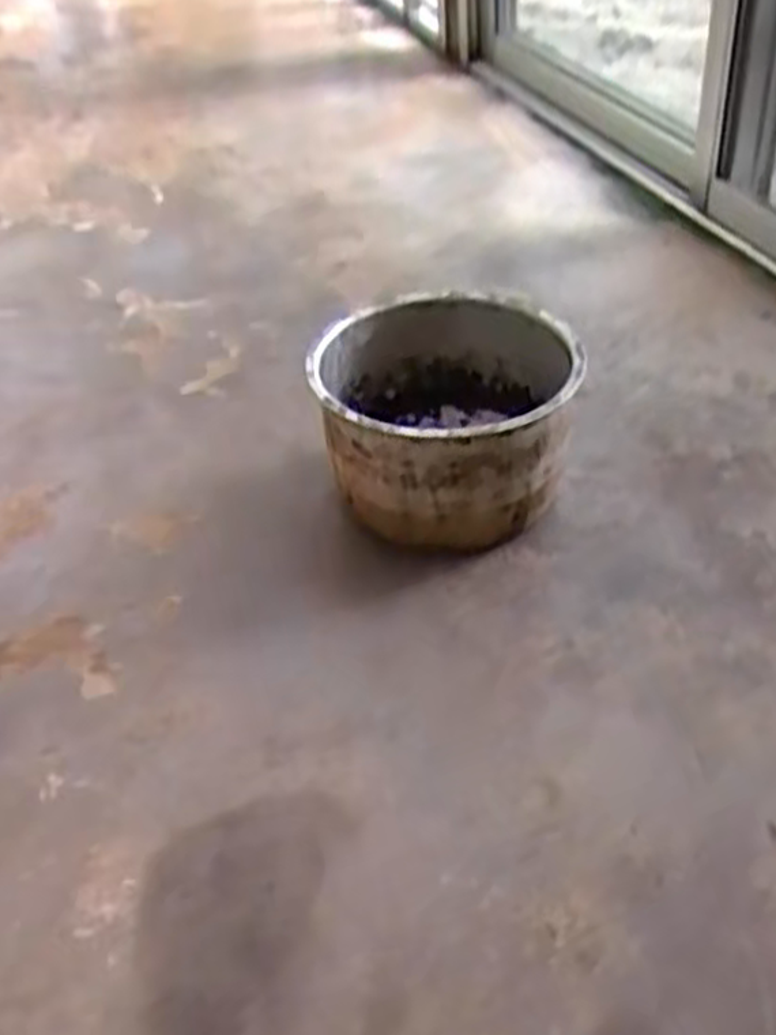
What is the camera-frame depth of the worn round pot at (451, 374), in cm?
83.6
